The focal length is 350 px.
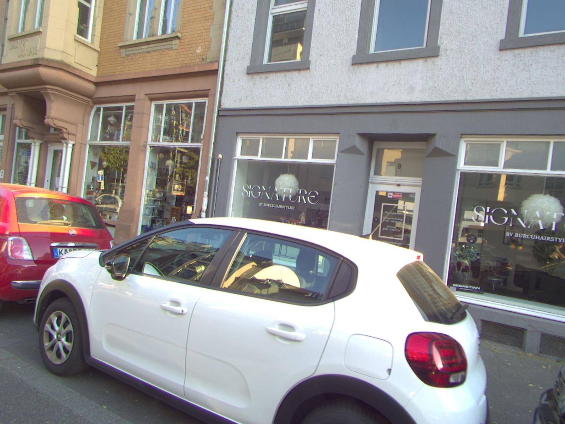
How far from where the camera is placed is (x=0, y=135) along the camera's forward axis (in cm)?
1309

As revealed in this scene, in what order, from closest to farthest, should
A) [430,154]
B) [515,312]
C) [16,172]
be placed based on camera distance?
[515,312] < [430,154] < [16,172]

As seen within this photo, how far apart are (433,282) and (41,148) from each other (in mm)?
12186

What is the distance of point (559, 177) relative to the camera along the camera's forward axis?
492 cm

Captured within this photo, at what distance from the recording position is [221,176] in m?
7.70

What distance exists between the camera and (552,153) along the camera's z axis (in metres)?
4.98

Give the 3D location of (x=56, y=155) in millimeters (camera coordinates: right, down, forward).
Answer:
(-7138, -1698, 11199)

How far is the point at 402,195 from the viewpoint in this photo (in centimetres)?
641

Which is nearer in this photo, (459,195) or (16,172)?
(459,195)

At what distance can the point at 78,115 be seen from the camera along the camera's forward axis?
10.1 m

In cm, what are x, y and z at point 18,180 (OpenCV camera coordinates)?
(-916, -107, 1234)

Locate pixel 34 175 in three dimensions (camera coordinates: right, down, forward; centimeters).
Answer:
(-754, -107, 1080)

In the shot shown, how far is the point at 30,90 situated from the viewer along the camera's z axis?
9.69m

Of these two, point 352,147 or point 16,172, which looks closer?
point 352,147

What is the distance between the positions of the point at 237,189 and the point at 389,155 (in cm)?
335

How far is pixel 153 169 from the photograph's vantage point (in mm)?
9350

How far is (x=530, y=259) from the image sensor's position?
9276mm

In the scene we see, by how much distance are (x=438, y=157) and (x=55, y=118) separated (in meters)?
9.62

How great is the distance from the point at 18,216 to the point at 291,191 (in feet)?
14.3

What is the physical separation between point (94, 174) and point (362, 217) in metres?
8.31

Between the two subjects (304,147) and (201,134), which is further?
(201,134)

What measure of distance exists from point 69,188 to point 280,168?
6.05 metres

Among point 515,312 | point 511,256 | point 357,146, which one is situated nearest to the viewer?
point 515,312
